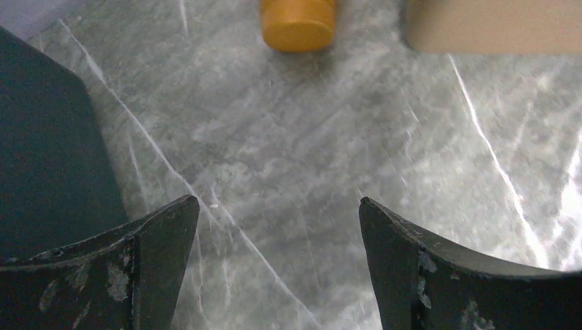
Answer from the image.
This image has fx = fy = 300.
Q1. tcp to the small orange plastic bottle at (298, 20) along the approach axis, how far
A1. About 7.0 cm.

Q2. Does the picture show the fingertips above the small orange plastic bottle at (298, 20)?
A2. No.

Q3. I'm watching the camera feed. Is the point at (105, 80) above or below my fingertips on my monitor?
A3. Above.

